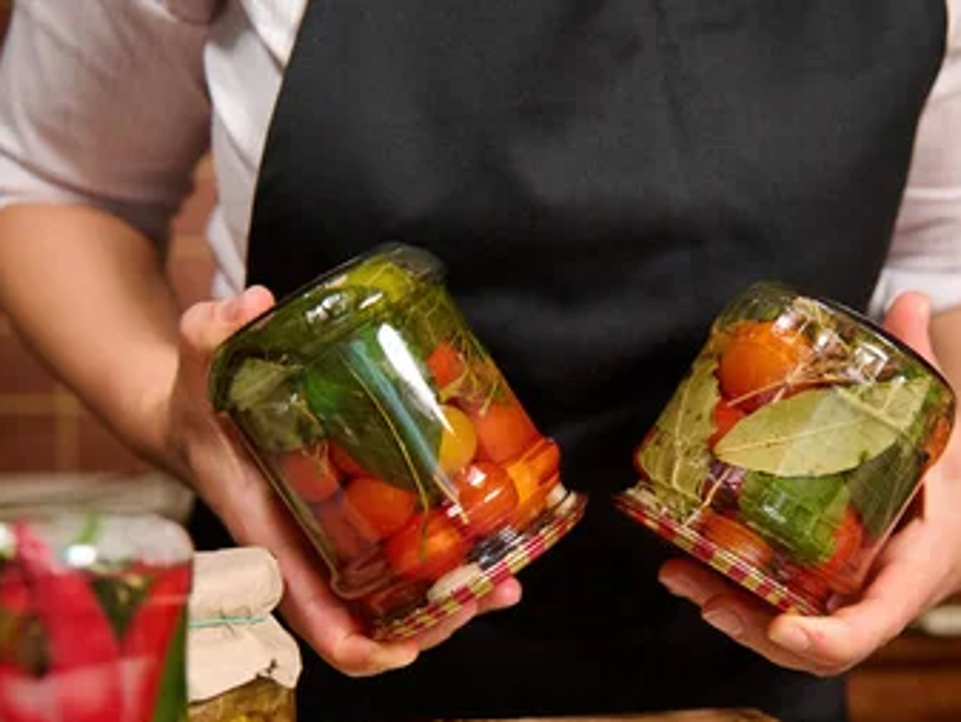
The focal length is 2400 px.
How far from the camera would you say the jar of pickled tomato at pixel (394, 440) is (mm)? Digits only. 825
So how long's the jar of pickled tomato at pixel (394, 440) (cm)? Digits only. 12.3
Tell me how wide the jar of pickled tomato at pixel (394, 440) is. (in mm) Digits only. 87
